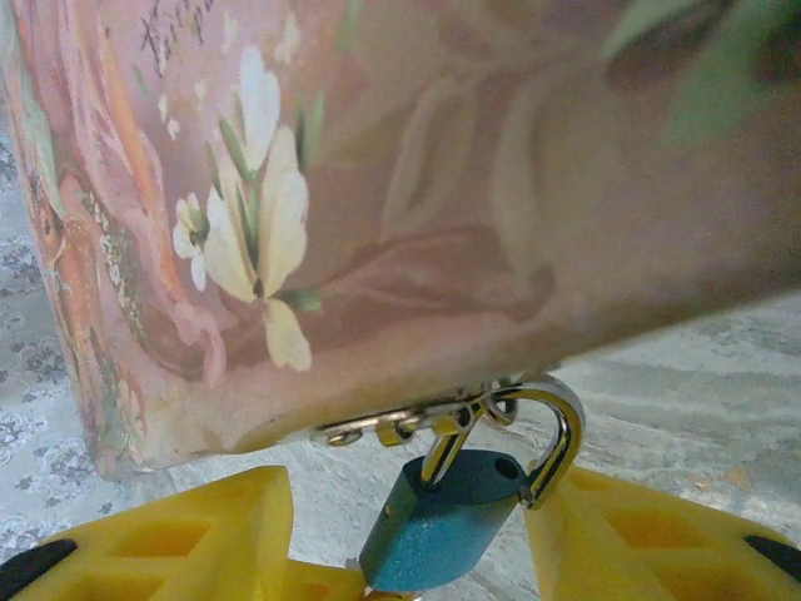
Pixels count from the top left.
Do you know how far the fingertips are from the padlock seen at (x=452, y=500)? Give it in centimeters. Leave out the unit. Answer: 1.8
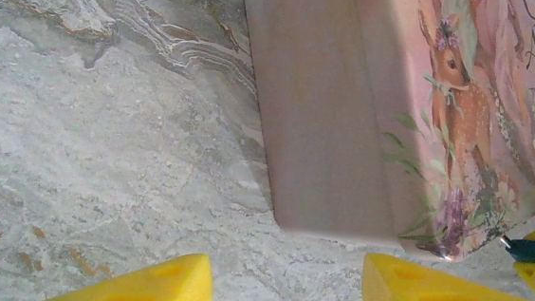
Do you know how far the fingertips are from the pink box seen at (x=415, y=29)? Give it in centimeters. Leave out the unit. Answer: 8.3
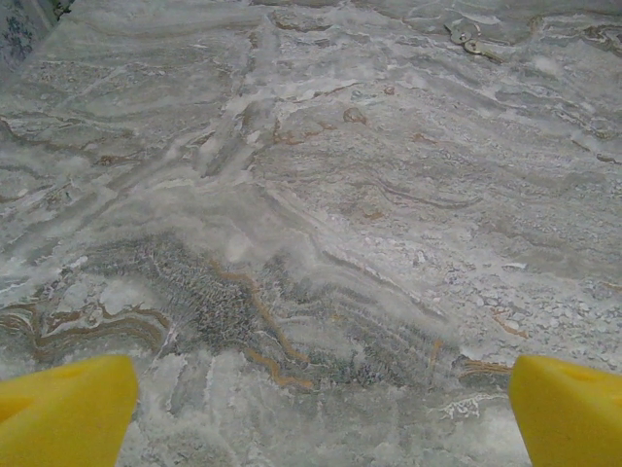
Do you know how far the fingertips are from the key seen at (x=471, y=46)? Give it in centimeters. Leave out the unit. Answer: 26.9
